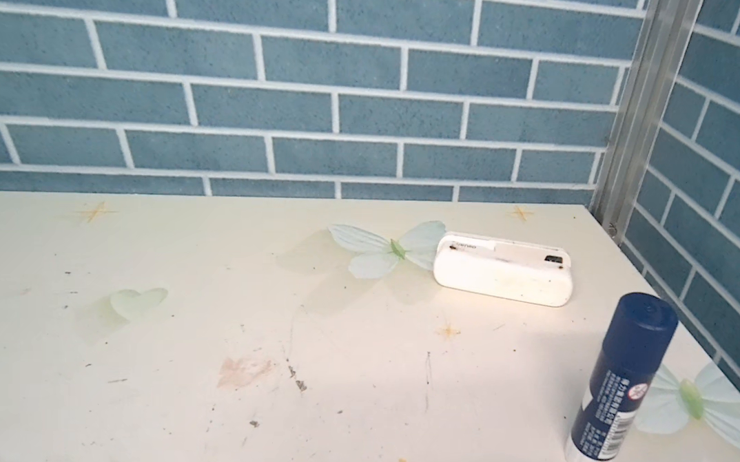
Please compare the spot at [158, 26] and the spot at [286, 280] and say which is nearer to the camera.
=> the spot at [286, 280]
Is it the case that the spot at [114, 158] is closer to the camera than the spot at [348, 261]? Answer yes or no.
=> no
distance from camera to the spot at [249, 368], in m?
=> approximately 0.282 m
depth of the spot at [278, 98]
[m]
=> approximately 0.455 m
More than 0.66 m between the camera and the spot at [259, 149]? Answer yes or no.
=> no
Checking: how far is the spot at [259, 149] from the spot at [114, 158], in m?
=> approximately 0.134 m
